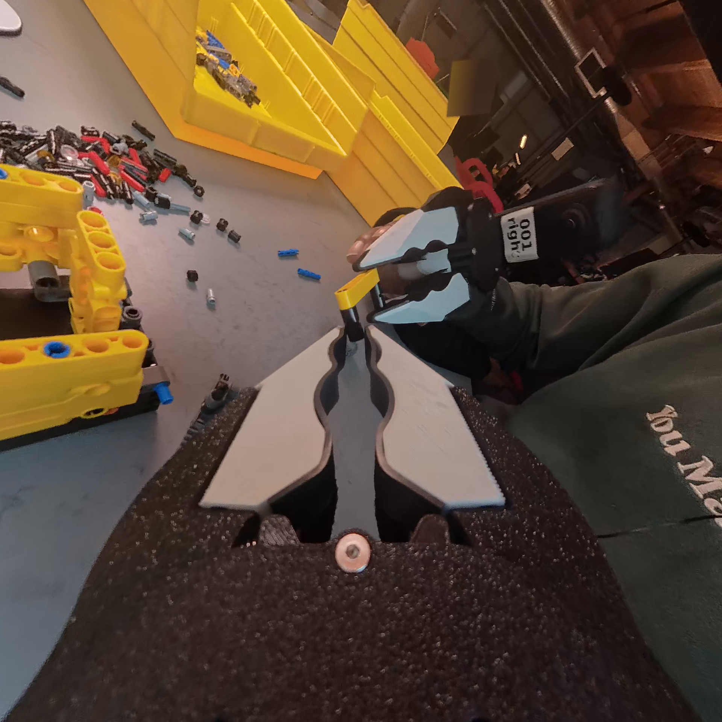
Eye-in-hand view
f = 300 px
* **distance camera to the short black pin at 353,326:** 139 mm.
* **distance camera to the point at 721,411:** 208 mm.
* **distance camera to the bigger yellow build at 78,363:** 80 mm.
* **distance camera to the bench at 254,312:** 224 mm.
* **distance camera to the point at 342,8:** 2967 mm.
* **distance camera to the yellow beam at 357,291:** 146 mm.
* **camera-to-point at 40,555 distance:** 105 mm.
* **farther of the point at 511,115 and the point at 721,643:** The point at 511,115.
